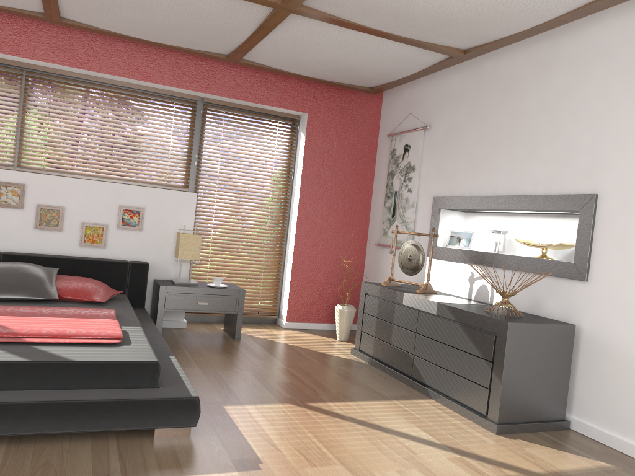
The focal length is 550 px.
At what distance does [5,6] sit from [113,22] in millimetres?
816

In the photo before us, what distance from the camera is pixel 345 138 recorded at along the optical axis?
550 centimetres

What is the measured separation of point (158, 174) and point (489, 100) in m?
2.91

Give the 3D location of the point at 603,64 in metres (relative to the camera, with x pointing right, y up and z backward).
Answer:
(1.68, 1.02, -3.23)

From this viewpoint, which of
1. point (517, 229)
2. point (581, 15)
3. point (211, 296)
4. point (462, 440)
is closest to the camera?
point (462, 440)

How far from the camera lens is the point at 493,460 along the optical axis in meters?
2.59

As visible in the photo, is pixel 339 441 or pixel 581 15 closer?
pixel 339 441

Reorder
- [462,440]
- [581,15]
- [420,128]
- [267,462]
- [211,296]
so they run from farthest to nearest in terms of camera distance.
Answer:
[420,128] → [211,296] → [581,15] → [462,440] → [267,462]

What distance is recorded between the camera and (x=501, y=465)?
8.36ft

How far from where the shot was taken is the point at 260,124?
539cm

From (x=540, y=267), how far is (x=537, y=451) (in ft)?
3.91

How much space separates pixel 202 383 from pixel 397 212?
2.59 m

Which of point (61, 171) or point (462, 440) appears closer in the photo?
point (462, 440)

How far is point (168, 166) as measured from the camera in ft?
16.6

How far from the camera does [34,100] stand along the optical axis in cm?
461

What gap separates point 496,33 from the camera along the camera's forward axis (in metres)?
3.51

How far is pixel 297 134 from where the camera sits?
18.1 feet

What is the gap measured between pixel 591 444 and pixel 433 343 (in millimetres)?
1031

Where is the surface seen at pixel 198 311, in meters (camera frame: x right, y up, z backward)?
(-0.97, -0.60, -4.47)

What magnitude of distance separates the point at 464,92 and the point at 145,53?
2.70m

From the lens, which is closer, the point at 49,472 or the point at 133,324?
the point at 49,472

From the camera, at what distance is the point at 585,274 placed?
319cm

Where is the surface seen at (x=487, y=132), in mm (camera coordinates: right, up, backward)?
(1272, 790, -4111)
